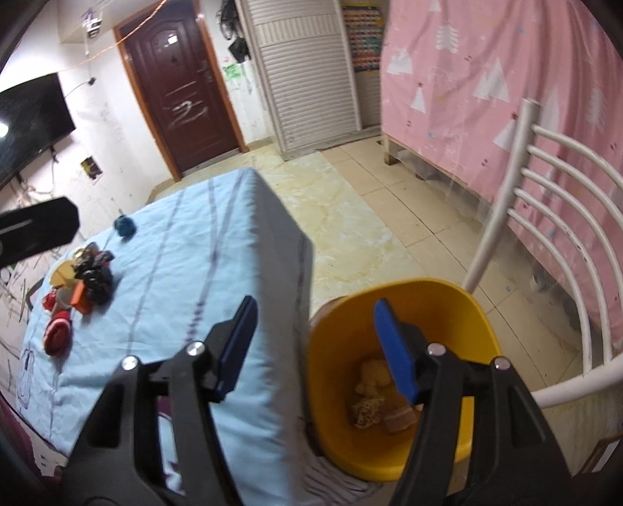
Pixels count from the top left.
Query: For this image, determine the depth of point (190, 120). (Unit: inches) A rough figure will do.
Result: about 78 inches
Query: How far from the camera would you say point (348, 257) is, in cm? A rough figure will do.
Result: about 115 centimeters
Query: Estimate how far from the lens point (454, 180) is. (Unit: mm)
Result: about 1049 millimeters
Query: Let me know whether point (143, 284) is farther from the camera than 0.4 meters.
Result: no
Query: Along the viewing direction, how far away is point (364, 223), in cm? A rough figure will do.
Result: about 129 centimeters
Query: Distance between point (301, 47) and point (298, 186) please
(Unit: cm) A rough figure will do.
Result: about 112 centimeters
